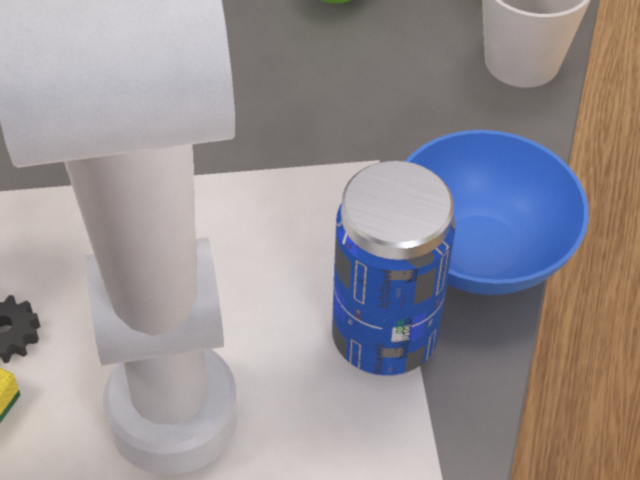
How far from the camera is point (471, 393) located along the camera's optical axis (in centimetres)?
81.2

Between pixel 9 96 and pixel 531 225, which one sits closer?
pixel 9 96

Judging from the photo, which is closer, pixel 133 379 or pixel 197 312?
pixel 197 312

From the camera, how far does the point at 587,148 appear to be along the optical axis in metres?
2.13

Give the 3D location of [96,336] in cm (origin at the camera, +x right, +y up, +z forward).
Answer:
(-11.7, -5.0, 66.2)

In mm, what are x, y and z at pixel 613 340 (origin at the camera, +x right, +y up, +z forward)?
(438, -150, 1892)

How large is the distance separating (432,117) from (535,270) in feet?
0.54

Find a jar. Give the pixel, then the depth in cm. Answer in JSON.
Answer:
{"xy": [391, 266], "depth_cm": 72.2}

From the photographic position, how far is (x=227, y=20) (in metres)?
1.02

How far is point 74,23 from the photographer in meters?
0.36

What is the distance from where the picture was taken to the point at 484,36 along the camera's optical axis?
972 mm

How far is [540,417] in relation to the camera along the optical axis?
5.937ft

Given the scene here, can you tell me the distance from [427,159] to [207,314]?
10.59 inches

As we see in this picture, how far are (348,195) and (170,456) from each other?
0.19 metres

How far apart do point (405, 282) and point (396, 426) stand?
11.3cm

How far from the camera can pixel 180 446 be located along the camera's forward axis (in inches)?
29.45

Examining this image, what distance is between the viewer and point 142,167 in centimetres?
42.1

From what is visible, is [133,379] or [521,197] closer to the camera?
[133,379]
